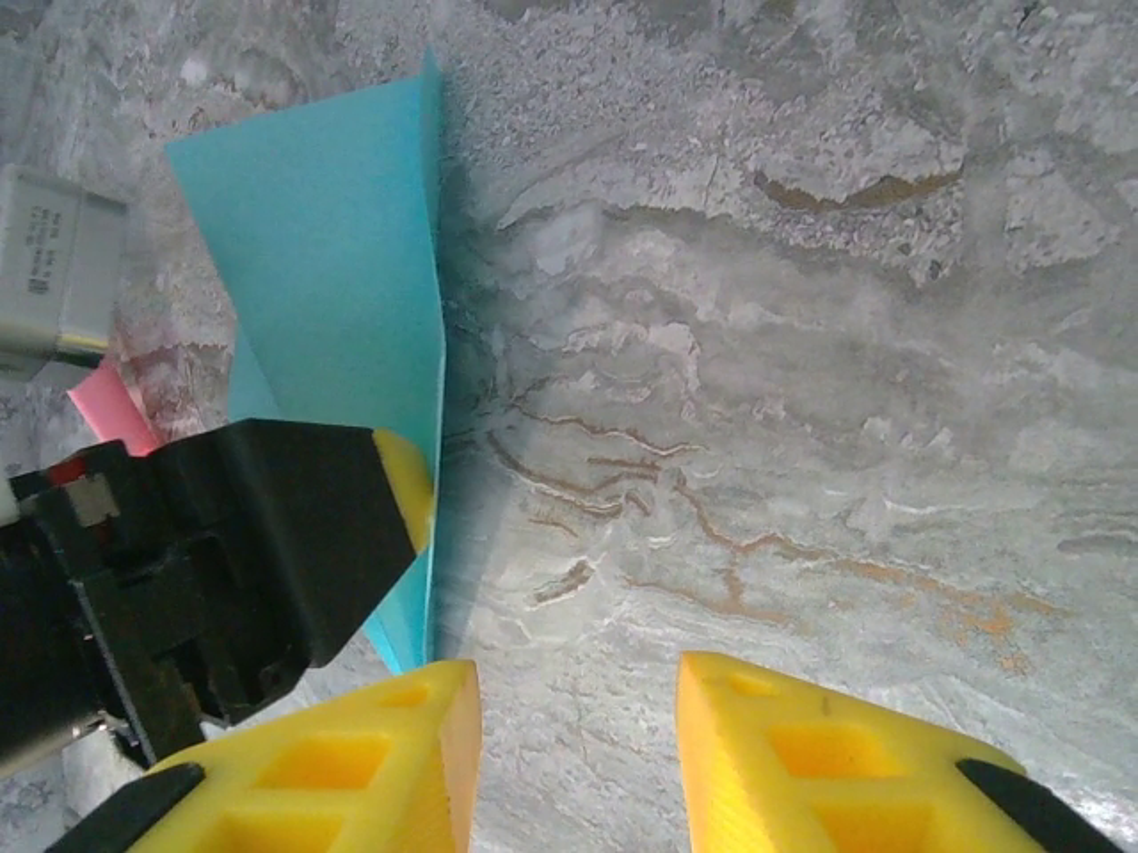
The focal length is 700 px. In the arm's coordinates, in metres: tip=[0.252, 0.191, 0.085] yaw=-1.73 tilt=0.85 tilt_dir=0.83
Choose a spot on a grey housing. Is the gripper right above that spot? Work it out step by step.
Grey housing: at (48, 267)
Going straight down, the gripper lands at: (810, 590)
Gap right in the image ≈ -0.125 m
Gap up in the image ≈ 0.072 m
Image right, in the arm's axes = (cos(yaw), sin(yaw)) = (cos(-1.73), sin(-1.73)) = (-0.159, -0.987)
Image up, in the arm's axes = (-sin(yaw), cos(yaw)) = (0.987, -0.159)
Move = gap right · image right + gap up · image up = -0.125 · (-0.159, -0.987) + 0.072 · (0.987, -0.159) = (0.091, 0.112) m
Target = tip + move = (0.252, 0.191) + (0.091, 0.112) = (0.343, 0.303) m
Distance to move = √(0.091² + 0.112²) = 0.144 m
Lined up (within 0.02 m)? 0.144 ≥ 0.02, so no
